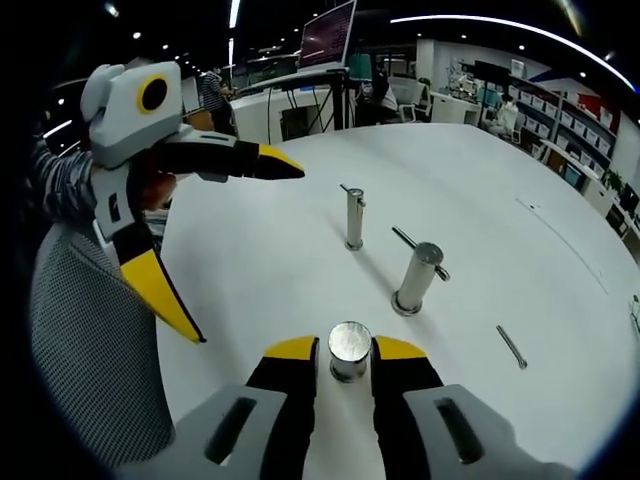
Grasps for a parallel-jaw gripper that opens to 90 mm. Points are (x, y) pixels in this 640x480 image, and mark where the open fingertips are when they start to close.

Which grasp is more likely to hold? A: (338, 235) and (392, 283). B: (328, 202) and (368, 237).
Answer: B

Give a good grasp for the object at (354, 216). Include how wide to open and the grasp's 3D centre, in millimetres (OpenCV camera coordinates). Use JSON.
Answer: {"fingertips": [[329, 228], [370, 207]], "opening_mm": 51, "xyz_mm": [18, -25, 196]}

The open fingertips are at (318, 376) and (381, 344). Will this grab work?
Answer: Yes

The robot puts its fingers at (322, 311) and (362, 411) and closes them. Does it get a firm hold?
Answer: Yes

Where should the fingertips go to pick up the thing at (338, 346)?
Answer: [[312, 353], [380, 360]]

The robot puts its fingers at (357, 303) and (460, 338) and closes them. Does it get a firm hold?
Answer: No

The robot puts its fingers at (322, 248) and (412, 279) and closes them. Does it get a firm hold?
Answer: No

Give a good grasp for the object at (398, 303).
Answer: [[382, 302], [446, 264]]

